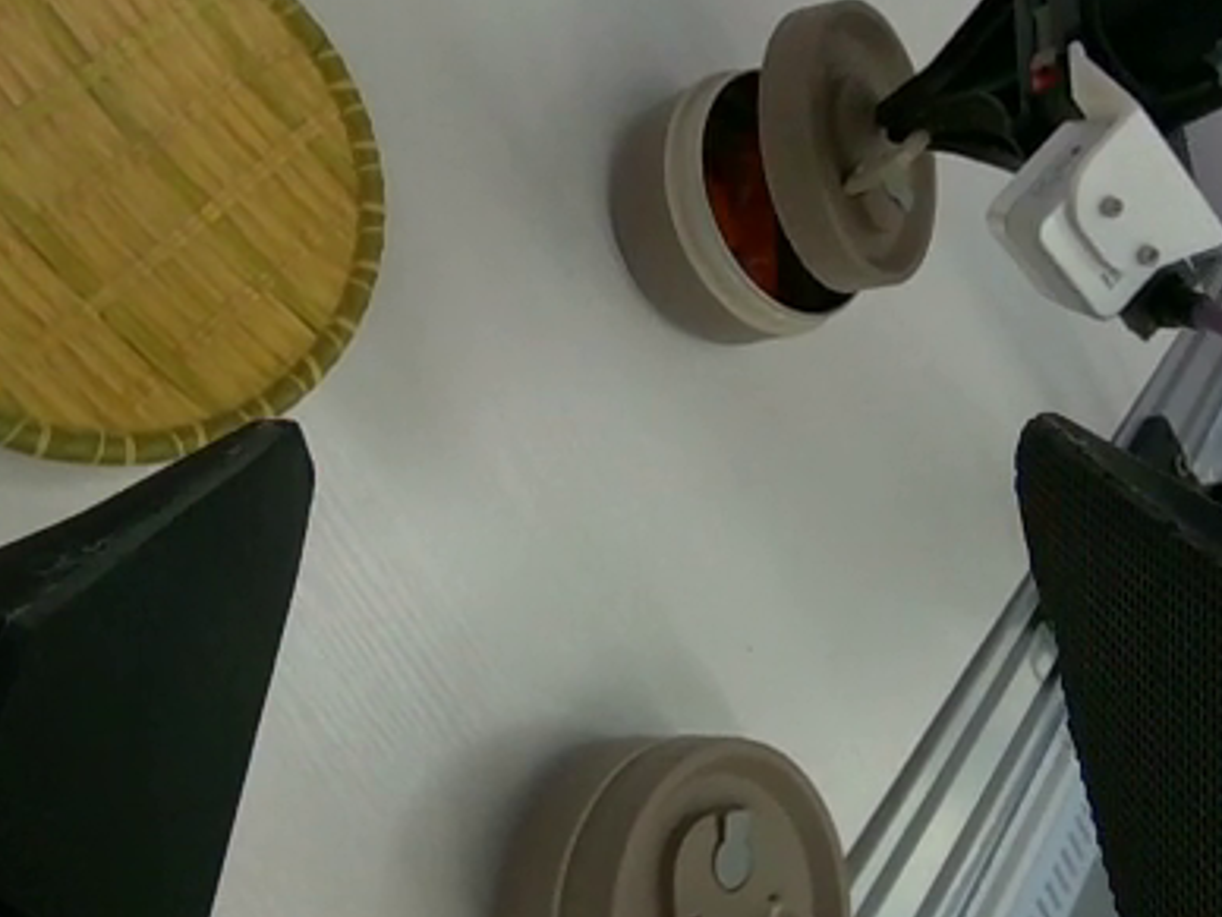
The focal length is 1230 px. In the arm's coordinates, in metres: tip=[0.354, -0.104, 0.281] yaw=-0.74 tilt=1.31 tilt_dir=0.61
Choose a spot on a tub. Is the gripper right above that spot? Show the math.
Tub: at (691, 212)
Going straight down, the gripper lands at: (53, 616)
Gap right in the image ≈ 0.199 m
Gap up in the image ≈ 0.166 m
Image right, in the arm's axes = (cos(yaw), sin(yaw)) = (cos(-0.74), sin(-0.74)) = (0.738, -0.674)
Image up, in the arm's axes = (-sin(yaw), cos(yaw)) = (0.674, 0.738)
Move = gap right * image right + gap up * image up = 0.199 * (0.738, -0.674) + 0.166 * (0.674, 0.738) = (0.259, -0.012) m
Target = tip + move = (0.354, -0.104) + (0.259, -0.012) = (0.613, -0.116) m
Distance to move = sqrt(0.259^2 + (-0.012)^2) = 0.259 m
Lined up (within 0.02 m)? 0.259 >= 0.02, so no
